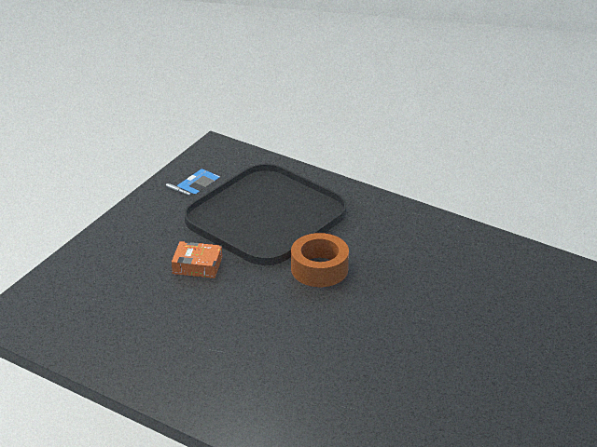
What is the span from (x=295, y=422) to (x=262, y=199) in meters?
0.672

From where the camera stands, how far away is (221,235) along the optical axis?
2.539 metres

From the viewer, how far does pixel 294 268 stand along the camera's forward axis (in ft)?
7.930

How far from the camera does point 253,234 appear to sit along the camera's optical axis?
2.542 metres

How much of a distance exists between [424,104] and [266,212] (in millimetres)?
2261

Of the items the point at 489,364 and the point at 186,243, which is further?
the point at 186,243

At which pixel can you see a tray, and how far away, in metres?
(264,212), 2.604 metres

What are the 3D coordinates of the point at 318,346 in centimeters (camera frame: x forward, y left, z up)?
(226.3, -3.7, -23.0)

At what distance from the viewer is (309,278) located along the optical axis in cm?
239.8

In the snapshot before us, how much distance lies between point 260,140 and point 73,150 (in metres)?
0.693

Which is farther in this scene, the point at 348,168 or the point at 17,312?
the point at 348,168

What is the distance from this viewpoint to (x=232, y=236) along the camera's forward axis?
253.6 cm

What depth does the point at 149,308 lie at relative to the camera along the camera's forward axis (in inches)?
92.55

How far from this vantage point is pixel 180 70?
4968 mm

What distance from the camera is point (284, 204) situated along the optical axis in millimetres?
2629

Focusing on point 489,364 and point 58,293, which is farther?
point 58,293

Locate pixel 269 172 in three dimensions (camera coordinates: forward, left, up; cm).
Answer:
(272.9, 6.6, 11.4)

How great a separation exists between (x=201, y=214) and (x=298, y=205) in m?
0.208
